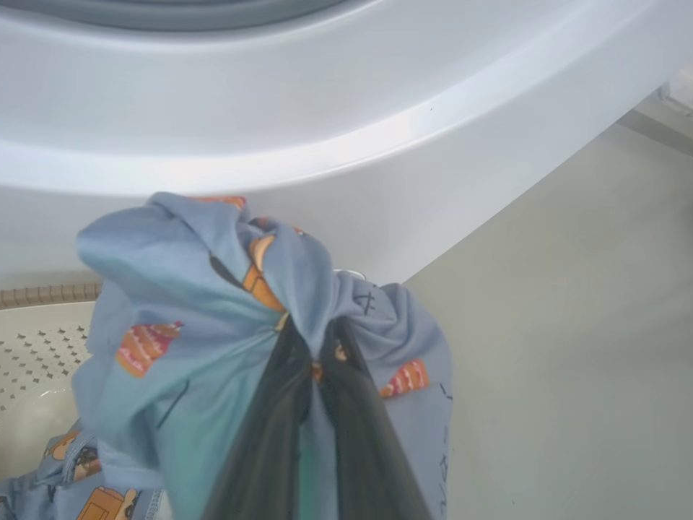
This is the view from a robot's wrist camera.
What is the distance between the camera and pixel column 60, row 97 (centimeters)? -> I'd estimate 13.4 centimeters.
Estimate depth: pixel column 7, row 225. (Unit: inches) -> Its depth is about 7.0 inches.
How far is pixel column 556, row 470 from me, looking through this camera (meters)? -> Roughly 0.491 meters from the viewpoint.
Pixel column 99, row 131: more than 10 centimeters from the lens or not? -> Yes
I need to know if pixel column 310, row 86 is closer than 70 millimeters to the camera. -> No
